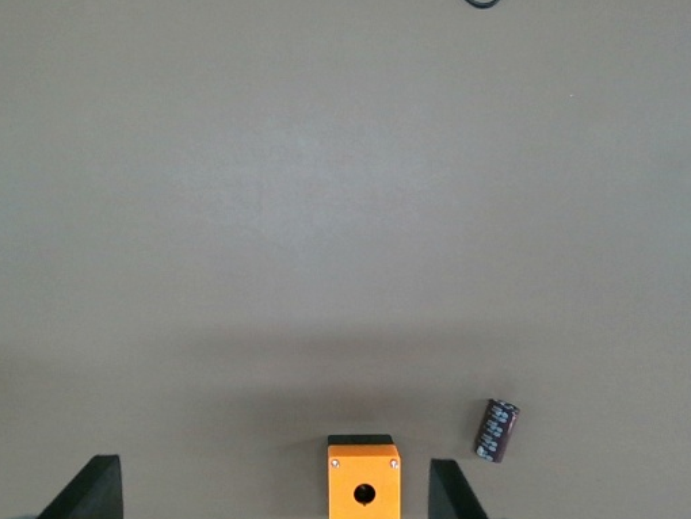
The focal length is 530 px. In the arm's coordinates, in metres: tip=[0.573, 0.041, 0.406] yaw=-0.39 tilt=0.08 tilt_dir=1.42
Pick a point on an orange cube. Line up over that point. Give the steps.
Orange cube: at (362, 487)
Going straight down, the gripper lands at: (309, 321)
Gap right in the picture ≈ 0.055 m
Gap up in the picture ≈ -0.171 m
Picture right, in the arm's axes = (cos(yaw), sin(yaw)) = (cos(-0.39), sin(-0.39)) = (0.925, -0.380)
Picture up, in the arm's axes = (-sin(yaw), cos(yaw)) = (0.380, 0.925)
Move = gap right * picture right + gap up * picture up = 0.055 * (0.925, -0.380) + (-0.171) * (0.380, 0.925) = (-0.014, -0.179) m
Target = tip + move = (0.573, 0.041) + (-0.014, -0.179) = (0.559, -0.138) m
Length of the move = sqrt((-0.014)^2 + (-0.179)^2) = 0.180 m
Lined up before moving (within 0.02 m)? 0.180 >= 0.02, so no
